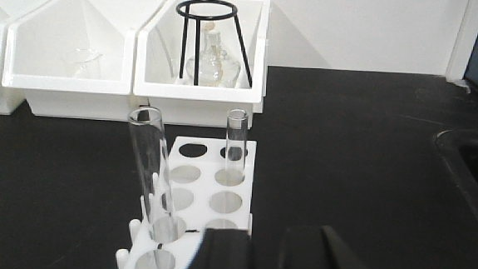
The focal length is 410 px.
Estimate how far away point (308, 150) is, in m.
0.52
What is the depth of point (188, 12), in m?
0.58
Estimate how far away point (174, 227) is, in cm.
26.1
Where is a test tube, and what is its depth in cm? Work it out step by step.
Location: (146, 127)
Opposite edges: (139, 177), (168, 172)
Size in pixels = √((168 − 139)² + (177 − 172)²) = 29 px
Actual size ≈ 1.6 cm
Depth = focal length × actual size / size in pixels = 410 × 1.6 / 29 = 22.6 cm
